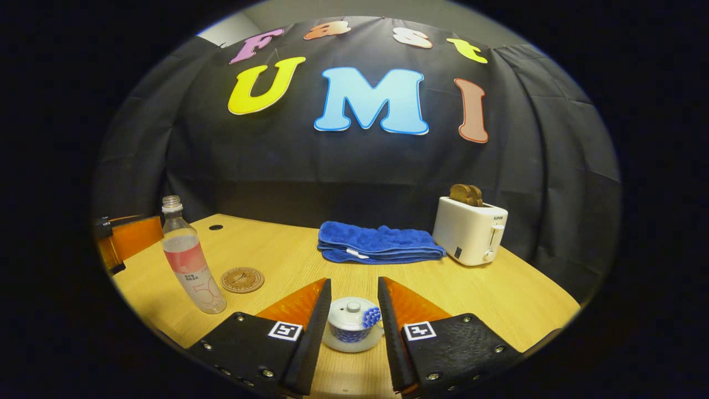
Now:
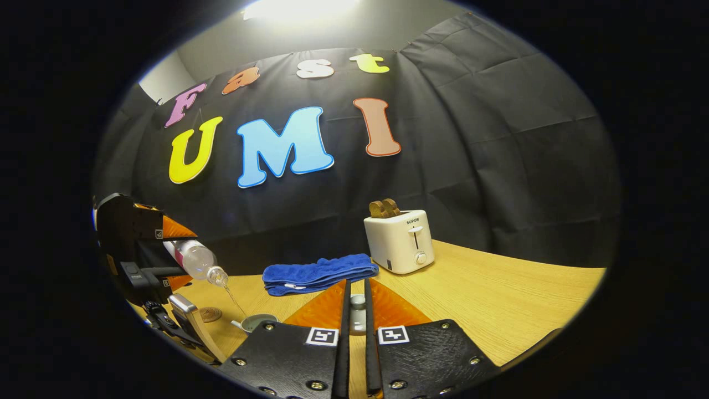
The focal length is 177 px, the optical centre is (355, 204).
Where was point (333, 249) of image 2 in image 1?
[395, 219]
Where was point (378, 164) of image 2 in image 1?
[464, 147]
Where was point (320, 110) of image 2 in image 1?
[420, 76]
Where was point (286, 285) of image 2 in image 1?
[347, 250]
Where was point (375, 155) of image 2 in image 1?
[466, 137]
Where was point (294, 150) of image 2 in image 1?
[387, 106]
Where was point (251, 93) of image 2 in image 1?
[339, 43]
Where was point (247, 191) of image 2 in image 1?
[323, 135]
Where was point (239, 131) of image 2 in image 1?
[325, 73]
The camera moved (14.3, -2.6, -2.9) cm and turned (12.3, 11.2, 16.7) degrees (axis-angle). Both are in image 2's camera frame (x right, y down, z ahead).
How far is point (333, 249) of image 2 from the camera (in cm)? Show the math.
In image 1: (395, 219)
Lens distortion: too large to triangulate
Estimated depth ≈ 65.1 cm
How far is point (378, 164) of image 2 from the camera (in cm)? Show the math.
In image 1: (464, 147)
Lens distortion: too large to triangulate
Estimated depth ≈ 70.5 cm
